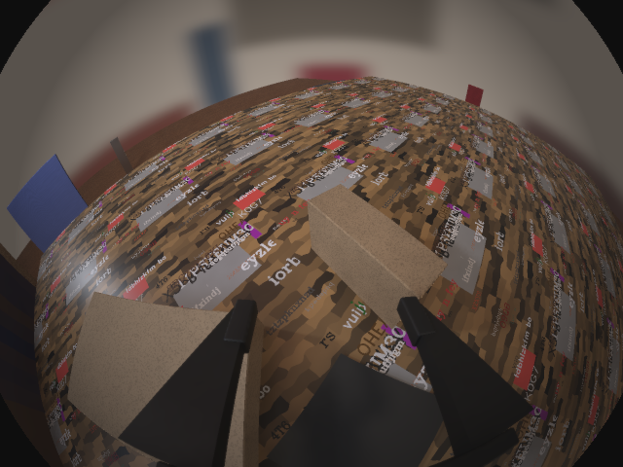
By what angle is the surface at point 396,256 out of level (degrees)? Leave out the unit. 0
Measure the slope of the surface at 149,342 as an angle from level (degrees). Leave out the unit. 0
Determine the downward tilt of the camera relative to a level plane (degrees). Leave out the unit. 49
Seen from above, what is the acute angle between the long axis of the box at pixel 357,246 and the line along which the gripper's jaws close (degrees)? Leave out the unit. 54
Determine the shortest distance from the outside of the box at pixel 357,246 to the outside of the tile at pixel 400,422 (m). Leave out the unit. 0.032
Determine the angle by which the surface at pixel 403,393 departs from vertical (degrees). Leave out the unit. 90
